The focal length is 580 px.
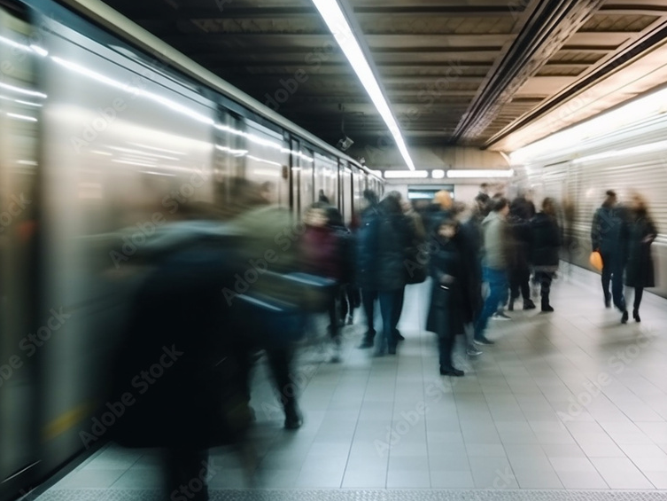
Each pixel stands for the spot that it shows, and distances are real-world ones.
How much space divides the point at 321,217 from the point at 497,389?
8.24ft

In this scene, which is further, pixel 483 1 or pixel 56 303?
pixel 483 1

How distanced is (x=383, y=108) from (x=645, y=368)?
25.7ft

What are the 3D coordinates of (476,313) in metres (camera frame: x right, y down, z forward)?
(1.71, 0.75, 6.85)

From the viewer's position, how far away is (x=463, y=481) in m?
3.69

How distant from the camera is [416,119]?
1705 centimetres

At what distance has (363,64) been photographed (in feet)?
27.1

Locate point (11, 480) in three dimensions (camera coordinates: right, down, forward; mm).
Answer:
(-1542, 1099, 2842)

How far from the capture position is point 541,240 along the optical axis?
908 centimetres

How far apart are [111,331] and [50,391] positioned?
1.53 ft

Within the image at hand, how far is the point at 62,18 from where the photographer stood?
3.08 m

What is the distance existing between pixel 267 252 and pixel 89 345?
4.29 feet

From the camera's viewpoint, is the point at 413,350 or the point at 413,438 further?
the point at 413,350

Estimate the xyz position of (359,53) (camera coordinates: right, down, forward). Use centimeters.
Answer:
(34, -258, 762)

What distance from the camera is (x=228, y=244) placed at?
2.46 meters

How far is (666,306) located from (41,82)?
996 cm

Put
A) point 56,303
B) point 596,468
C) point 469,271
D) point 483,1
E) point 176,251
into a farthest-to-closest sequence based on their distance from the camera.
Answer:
point 483,1 > point 469,271 > point 596,468 > point 56,303 > point 176,251

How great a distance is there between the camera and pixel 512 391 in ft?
18.0

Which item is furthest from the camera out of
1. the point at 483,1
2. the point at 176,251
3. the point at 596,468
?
the point at 483,1

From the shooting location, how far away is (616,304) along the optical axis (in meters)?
8.75

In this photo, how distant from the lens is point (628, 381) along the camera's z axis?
5.74 m

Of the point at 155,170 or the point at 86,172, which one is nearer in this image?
the point at 86,172

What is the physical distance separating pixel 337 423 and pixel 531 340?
3.75 m
